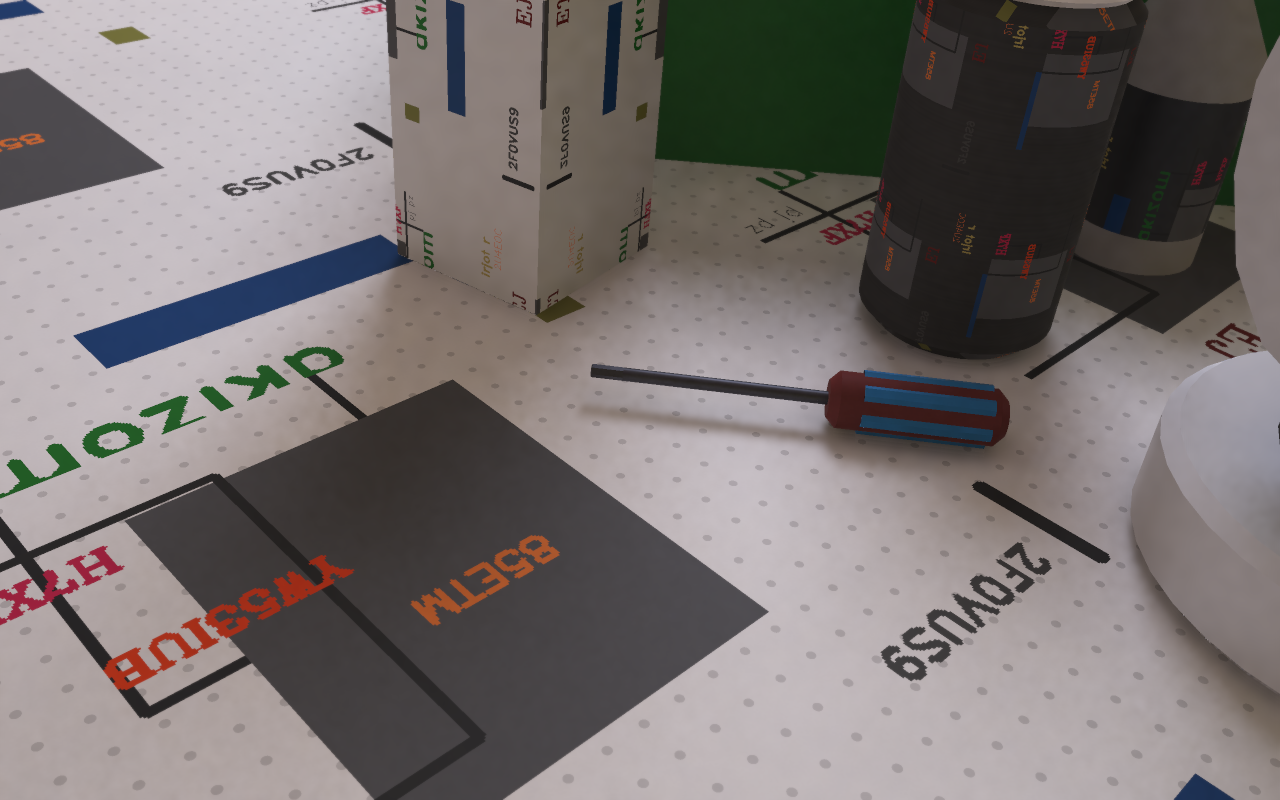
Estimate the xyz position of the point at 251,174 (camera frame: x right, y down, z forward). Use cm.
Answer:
(-15.7, -9.1, 49.5)

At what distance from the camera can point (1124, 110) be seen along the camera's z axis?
0.45 meters

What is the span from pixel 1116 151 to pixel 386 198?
11.09 inches

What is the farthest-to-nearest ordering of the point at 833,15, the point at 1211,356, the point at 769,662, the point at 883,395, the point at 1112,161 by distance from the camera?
the point at 833,15 → the point at 1112,161 → the point at 1211,356 → the point at 883,395 → the point at 769,662

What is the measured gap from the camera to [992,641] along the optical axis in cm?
31.0

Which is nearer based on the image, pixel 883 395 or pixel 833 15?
pixel 883 395

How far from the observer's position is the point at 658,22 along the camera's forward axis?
1.359 ft

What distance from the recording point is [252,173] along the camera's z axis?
0.50 meters

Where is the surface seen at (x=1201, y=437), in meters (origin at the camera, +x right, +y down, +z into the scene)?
(0.151, 0.010, 0.329)

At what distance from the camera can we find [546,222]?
40.4 centimetres

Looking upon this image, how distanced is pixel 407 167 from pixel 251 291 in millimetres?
69

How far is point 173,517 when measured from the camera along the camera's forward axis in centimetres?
32.6

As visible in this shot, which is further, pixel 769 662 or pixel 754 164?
pixel 754 164

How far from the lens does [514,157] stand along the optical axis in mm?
394

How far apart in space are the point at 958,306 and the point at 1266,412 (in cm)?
9.9

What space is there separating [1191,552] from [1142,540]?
0.080 feet

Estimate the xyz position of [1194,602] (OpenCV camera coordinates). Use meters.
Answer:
(0.142, 0.052, 0.313)

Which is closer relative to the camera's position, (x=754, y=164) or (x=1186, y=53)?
(x=1186, y=53)

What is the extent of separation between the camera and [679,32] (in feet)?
1.65

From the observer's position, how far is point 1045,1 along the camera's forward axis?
346 millimetres

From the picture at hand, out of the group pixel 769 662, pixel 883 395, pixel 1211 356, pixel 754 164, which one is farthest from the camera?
pixel 754 164

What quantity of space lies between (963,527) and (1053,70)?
135mm

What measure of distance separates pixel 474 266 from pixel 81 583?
0.573 ft
